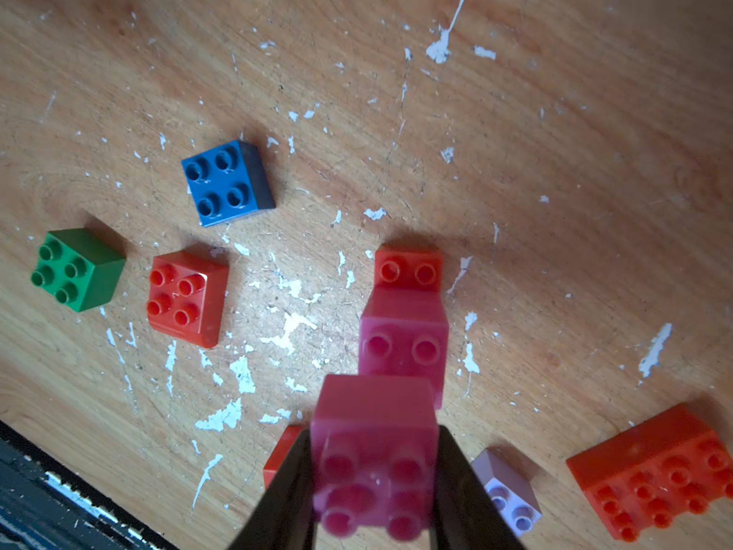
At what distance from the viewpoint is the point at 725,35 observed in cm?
12.3

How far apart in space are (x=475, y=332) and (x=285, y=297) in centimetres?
10.7

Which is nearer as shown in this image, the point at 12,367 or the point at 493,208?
the point at 493,208

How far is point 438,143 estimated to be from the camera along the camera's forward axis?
0.487 feet

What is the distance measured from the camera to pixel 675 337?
149mm

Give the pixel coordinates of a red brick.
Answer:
[282,451]

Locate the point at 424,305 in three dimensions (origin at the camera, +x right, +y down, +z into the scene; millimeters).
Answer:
(23, 11, 123)

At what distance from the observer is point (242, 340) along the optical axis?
18.8 centimetres

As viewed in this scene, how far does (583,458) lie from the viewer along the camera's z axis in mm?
166

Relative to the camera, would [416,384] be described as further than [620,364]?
No

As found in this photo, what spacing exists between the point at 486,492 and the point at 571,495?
0.165 m

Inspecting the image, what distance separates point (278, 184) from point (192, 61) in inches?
2.84

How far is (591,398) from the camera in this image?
162 mm

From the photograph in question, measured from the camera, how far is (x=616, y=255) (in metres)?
0.146

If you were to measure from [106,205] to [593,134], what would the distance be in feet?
0.862

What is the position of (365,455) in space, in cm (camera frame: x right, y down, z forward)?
(0.0, 3.9, 7.2)

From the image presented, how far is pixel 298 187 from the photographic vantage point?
164mm

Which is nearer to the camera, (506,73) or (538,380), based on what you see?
(506,73)
